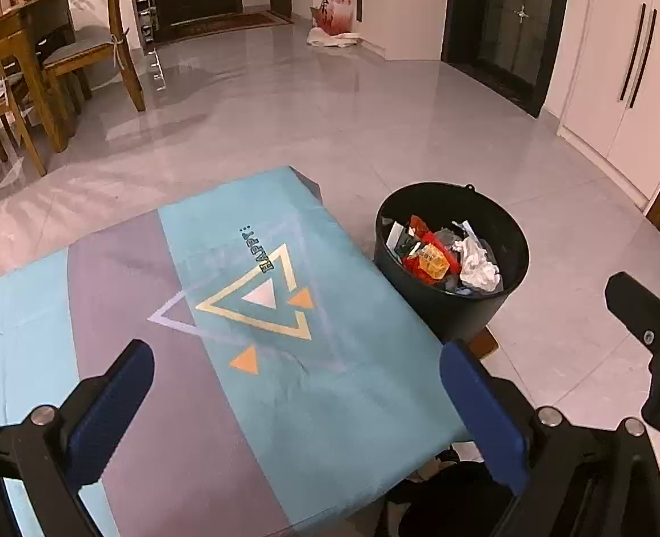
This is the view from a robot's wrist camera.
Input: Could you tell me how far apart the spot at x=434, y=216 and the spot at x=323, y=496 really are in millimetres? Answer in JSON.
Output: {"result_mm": 417}
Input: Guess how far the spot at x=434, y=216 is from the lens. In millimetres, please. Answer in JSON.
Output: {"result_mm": 528}
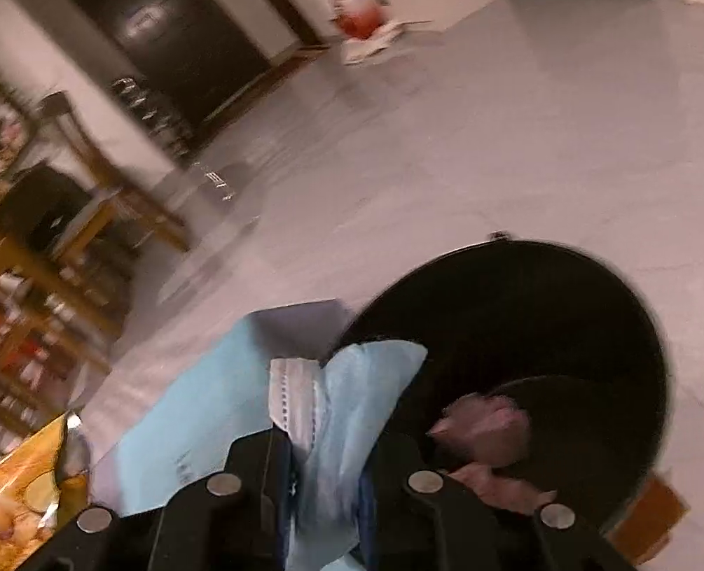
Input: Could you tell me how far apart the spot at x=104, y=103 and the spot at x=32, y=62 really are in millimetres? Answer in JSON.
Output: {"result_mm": 660}
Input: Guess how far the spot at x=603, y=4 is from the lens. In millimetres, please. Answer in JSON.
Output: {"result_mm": 1164}
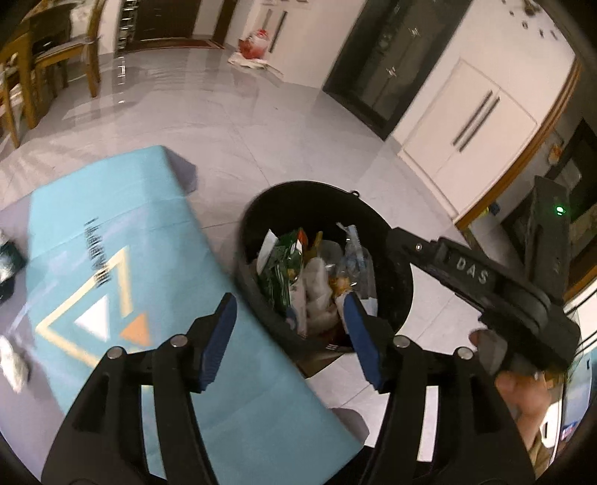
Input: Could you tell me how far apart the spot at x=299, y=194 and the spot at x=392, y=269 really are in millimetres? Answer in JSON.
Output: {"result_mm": 167}
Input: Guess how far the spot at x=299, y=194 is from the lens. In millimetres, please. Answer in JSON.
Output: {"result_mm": 295}
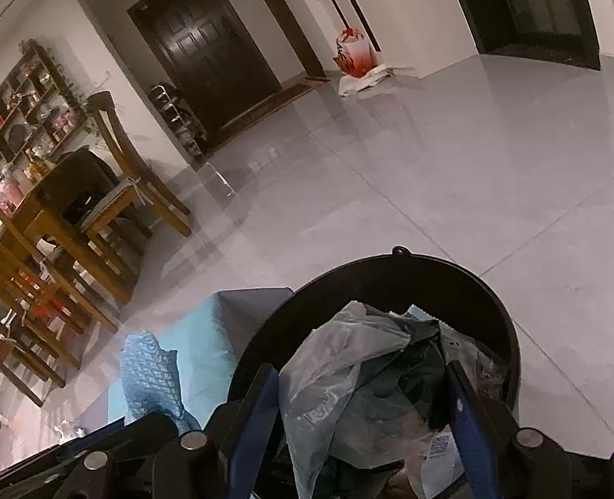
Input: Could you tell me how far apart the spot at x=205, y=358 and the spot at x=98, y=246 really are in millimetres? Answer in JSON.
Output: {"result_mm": 1555}
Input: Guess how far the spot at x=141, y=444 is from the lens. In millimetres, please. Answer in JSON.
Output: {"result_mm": 122}
